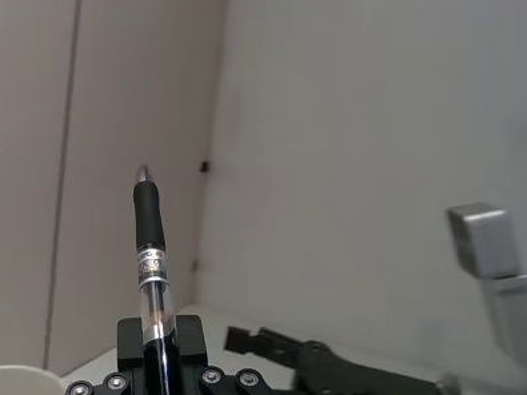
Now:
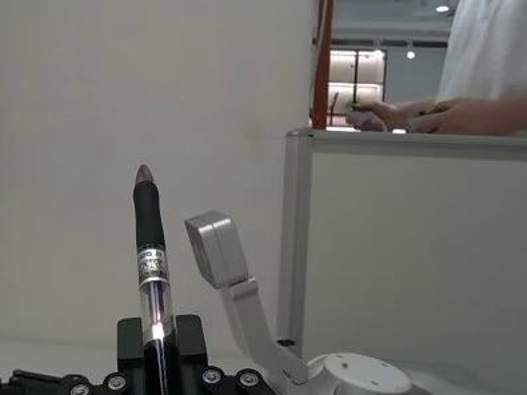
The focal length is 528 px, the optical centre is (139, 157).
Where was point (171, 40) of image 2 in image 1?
[426, 31]
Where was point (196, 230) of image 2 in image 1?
[461, 219]
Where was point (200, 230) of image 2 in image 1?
[466, 219]
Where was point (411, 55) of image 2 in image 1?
out of view
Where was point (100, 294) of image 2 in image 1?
[325, 286]
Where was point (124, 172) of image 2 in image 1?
[362, 167]
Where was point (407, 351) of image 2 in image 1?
out of view
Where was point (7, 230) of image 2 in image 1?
[238, 212]
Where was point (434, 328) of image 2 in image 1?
out of view
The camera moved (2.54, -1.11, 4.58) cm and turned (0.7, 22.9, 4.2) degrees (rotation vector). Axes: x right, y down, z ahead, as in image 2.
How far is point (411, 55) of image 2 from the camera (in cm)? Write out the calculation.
In image 1: out of view, so can't triangulate
Depth ≈ 426.5 cm
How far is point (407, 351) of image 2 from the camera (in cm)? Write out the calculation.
In image 1: out of view, so can't triangulate
Depth ≈ 67.7 cm
